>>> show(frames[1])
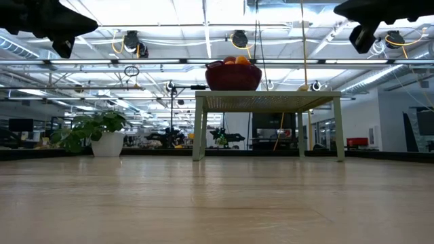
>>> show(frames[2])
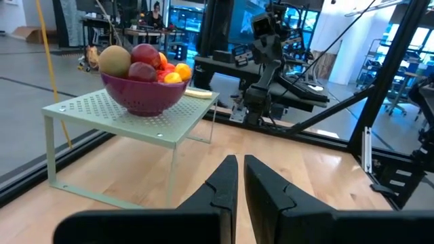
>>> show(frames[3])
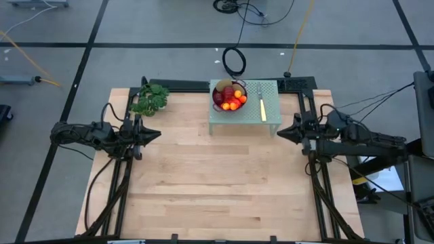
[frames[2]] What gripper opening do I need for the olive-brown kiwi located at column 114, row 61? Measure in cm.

4.8 centimeters.

